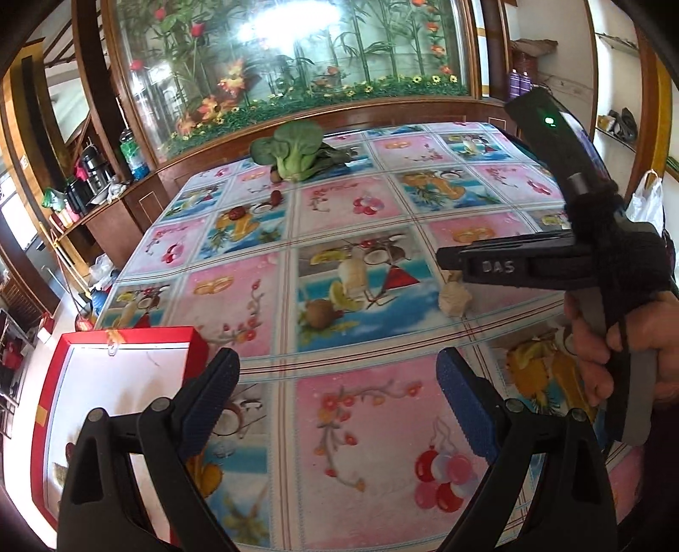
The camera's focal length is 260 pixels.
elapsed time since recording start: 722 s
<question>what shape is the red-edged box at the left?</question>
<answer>rectangular, open-topped</answer>
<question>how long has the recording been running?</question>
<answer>The recording has been running for 722 s.</answer>
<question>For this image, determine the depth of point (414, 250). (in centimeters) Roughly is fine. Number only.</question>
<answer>25</answer>
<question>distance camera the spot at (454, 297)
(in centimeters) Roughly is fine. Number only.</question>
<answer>18</answer>
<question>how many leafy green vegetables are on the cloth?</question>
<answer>just one</answer>
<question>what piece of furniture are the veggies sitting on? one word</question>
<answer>Table</answer>
